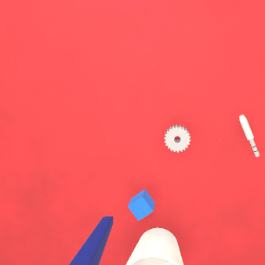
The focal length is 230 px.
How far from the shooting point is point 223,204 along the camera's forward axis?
0.355 m

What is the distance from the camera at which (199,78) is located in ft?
1.076

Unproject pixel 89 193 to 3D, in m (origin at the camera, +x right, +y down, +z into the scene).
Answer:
(-0.064, 0.096, 0.394)

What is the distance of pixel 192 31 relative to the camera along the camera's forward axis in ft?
1.043

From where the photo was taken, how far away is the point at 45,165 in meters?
0.399

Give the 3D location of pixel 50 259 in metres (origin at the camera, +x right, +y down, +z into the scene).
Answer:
(-0.131, 0.210, 0.429)

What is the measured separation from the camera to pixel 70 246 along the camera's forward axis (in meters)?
0.418

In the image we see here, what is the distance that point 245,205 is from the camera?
349mm

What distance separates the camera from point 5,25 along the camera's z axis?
0.370m

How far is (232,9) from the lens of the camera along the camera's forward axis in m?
0.302

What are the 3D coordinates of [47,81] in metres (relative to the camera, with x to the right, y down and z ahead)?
(-0.126, -0.080, 0.373)

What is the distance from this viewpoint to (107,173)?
0.383m
